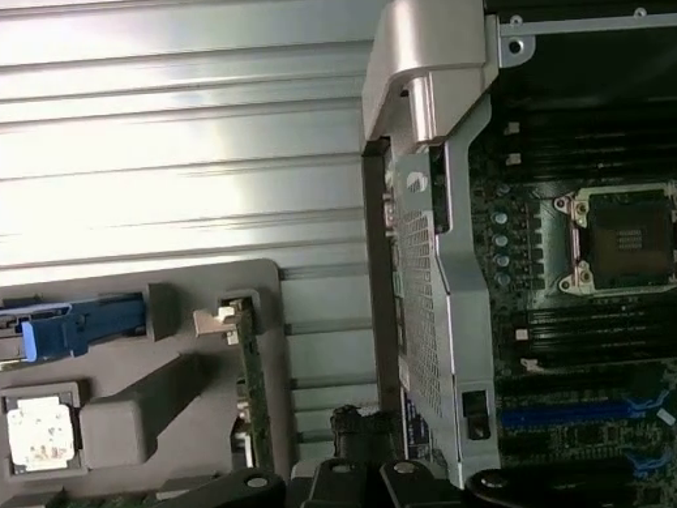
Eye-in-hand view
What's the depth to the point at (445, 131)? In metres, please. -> 0.207 m
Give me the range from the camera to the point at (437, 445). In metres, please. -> 0.245 m
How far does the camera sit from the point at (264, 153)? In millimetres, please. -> 370 mm
